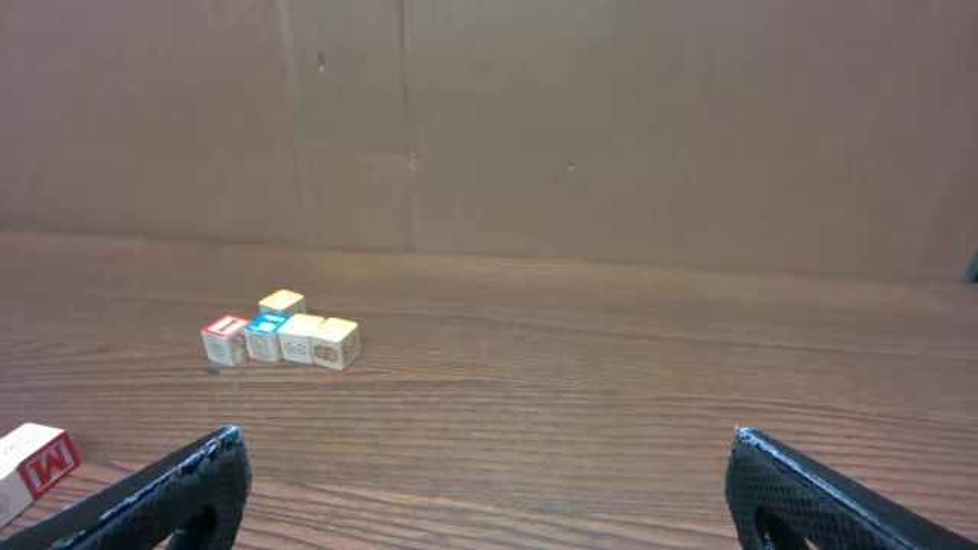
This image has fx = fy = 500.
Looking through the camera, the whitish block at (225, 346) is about 41.7 cm away.
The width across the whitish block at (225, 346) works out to 3.5 cm.
